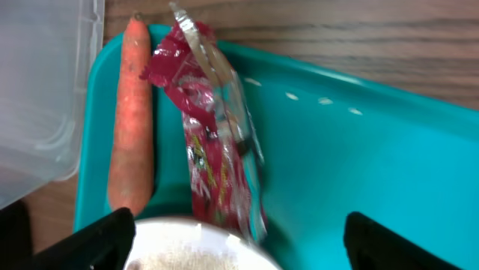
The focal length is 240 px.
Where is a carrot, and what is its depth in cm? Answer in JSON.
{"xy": [130, 177], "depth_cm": 15.3}
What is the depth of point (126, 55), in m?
0.137
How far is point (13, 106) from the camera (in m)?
0.189
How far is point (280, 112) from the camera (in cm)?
15.8
